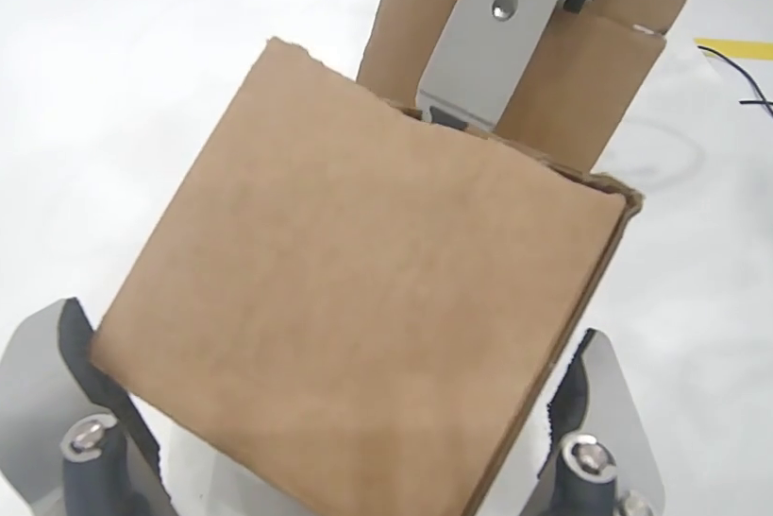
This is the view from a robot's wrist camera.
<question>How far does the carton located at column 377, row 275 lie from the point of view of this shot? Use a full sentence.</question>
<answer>The carton located at column 377, row 275 is at a depth of 0.095 metres.</answer>
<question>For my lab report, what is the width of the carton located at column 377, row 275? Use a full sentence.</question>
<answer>To fit around the carton located at column 377, row 275, the fingers should spread 0.089 metres.</answer>
